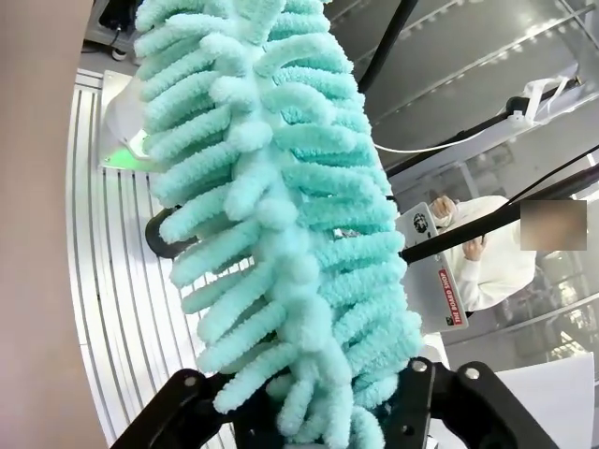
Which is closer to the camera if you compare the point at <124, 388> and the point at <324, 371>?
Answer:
The point at <324, 371>
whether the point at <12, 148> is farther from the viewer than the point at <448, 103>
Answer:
No
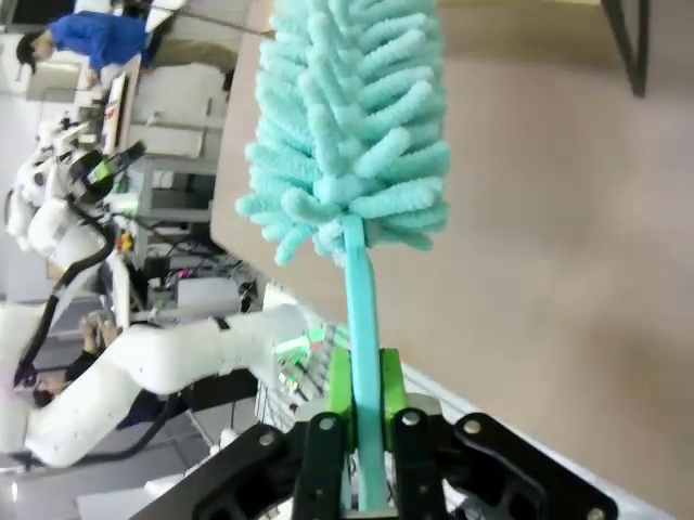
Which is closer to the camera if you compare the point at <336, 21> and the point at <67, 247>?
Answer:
The point at <336, 21>
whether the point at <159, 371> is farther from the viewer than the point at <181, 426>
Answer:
No
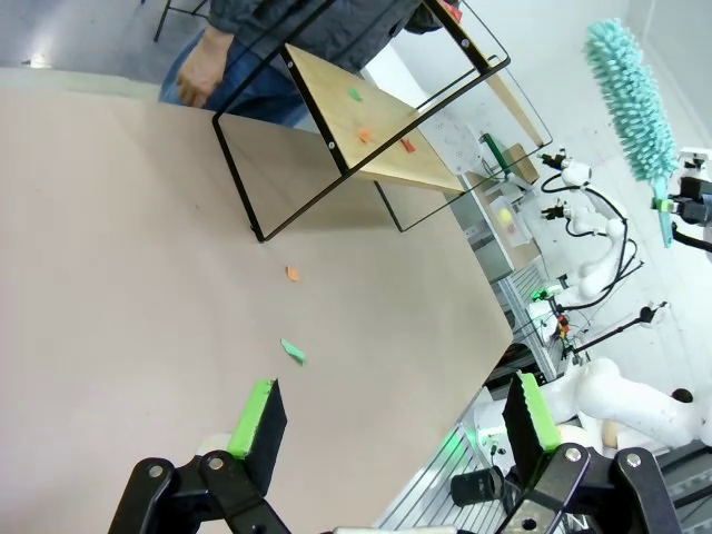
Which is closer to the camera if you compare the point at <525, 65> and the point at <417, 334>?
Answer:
The point at <417, 334>
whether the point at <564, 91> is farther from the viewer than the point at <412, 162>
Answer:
Yes
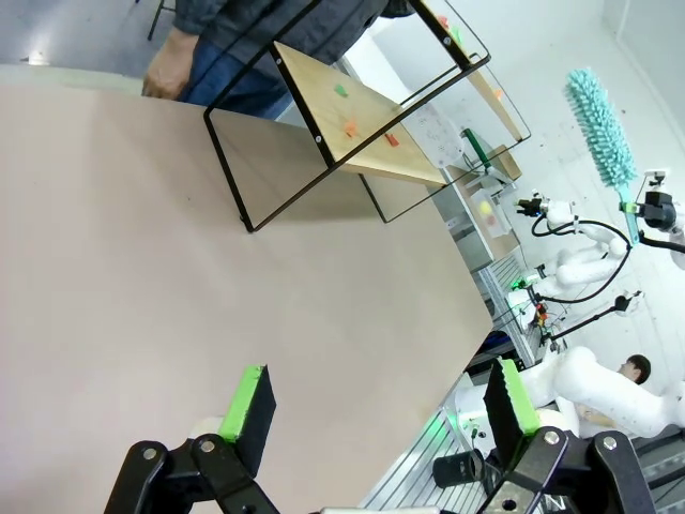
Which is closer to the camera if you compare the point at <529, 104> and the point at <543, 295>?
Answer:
The point at <543, 295>
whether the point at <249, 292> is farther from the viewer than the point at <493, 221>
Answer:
No
